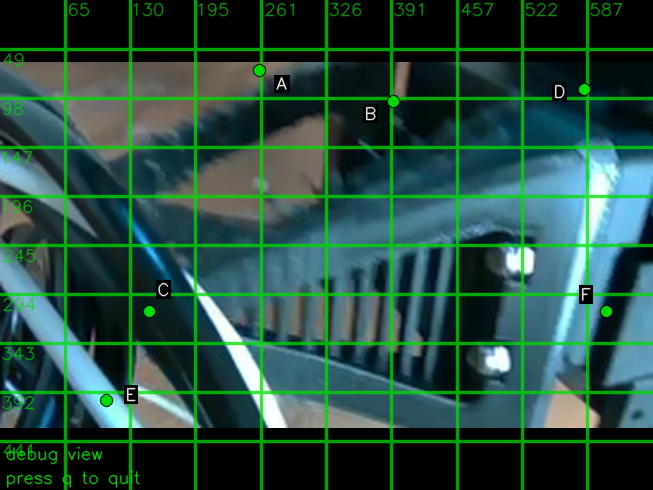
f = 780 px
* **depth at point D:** 6 in.
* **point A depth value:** 22 in.
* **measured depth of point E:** 4 in.
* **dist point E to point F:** 4 in.
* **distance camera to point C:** 3 in.
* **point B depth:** 7 in.
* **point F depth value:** 6 in.
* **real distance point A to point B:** 15 in.
